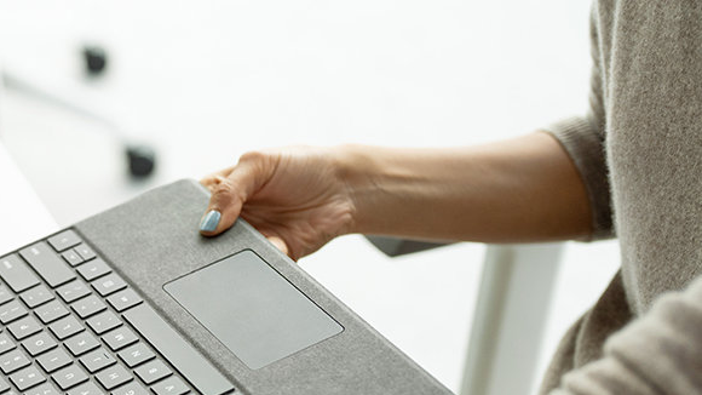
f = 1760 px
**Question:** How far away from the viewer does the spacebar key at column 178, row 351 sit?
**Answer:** 1.042 metres

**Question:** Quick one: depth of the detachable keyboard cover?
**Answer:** 1.025 metres

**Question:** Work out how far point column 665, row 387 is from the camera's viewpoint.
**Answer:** 0.863 metres

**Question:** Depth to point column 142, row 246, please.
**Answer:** 1.123 metres

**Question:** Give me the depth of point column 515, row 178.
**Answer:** 1.287 metres

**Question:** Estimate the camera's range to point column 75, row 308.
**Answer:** 1.086 metres

